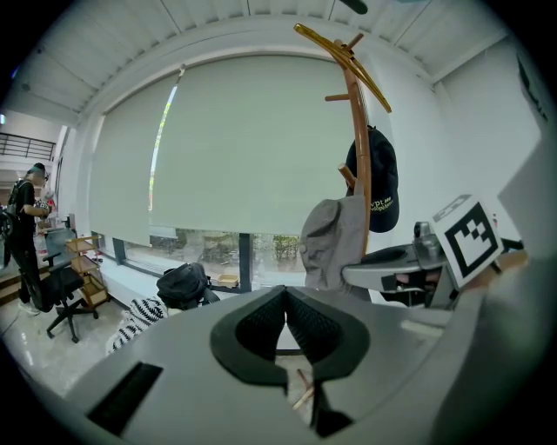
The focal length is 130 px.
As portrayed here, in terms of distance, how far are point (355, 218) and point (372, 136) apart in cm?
24.4

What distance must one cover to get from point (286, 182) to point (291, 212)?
196 millimetres

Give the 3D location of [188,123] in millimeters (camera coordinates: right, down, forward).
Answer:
(-730, -783, 770)

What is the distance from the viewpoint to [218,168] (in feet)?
2.633

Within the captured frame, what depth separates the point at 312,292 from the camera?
0.094 meters

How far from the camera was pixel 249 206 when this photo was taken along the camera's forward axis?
82.2cm

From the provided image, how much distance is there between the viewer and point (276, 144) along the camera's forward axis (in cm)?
78.4

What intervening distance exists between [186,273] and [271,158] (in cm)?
93.5

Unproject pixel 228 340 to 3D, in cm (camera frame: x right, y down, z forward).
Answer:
(-2.2, 5.1, 4.3)

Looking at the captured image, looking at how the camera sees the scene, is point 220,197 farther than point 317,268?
Yes

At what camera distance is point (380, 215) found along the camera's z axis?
1.025 feet

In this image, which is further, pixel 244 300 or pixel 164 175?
pixel 164 175

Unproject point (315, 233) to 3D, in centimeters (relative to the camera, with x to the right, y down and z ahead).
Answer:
(5.8, 1.9, 21.2)

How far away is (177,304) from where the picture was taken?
0.647m

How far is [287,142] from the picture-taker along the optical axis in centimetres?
78.2

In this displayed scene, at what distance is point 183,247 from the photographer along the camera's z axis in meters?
1.187

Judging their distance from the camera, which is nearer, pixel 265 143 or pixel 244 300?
pixel 244 300

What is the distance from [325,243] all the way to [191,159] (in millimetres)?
1059

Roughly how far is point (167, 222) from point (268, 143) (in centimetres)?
96.0

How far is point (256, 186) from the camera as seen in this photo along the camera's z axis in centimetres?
81.0

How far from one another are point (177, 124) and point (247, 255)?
4.006 feet

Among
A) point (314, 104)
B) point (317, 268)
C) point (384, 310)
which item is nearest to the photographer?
point (384, 310)

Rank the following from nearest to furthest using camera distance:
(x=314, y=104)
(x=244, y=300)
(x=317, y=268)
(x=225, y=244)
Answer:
(x=244, y=300), (x=317, y=268), (x=314, y=104), (x=225, y=244)
